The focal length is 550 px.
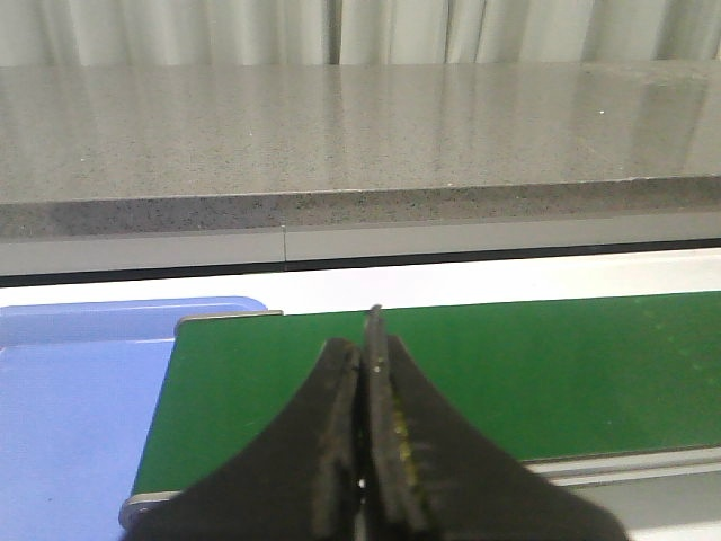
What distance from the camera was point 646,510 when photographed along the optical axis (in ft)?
1.13

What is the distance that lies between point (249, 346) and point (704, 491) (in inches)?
12.00

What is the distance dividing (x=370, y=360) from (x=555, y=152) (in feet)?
2.12

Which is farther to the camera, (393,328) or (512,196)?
(512,196)

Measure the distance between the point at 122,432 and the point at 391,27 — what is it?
930mm

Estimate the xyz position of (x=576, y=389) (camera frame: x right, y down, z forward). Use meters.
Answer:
(0.138, 0.092, 0.357)

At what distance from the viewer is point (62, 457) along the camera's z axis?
1.264 feet

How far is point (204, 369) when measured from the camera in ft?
1.21

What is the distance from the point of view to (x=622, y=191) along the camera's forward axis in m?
0.61

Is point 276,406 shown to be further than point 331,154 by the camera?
No

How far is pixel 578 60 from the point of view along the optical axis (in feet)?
3.87

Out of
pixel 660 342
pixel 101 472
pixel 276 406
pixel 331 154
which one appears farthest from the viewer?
pixel 331 154

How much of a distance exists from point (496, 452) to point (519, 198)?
0.55 metres

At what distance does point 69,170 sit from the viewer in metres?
0.61

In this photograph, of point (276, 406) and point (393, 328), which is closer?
point (276, 406)

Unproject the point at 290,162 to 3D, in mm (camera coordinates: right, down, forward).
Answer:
(-83, -96, 641)

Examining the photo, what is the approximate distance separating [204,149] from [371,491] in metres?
0.64

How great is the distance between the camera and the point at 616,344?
39.6cm

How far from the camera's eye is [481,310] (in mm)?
429

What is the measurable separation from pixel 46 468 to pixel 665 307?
1.539 ft

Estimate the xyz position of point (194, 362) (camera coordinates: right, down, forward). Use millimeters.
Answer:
(-113, 79, 375)

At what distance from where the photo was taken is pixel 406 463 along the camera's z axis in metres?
0.07

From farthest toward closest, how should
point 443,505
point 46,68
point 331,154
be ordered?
point 46,68 > point 331,154 > point 443,505
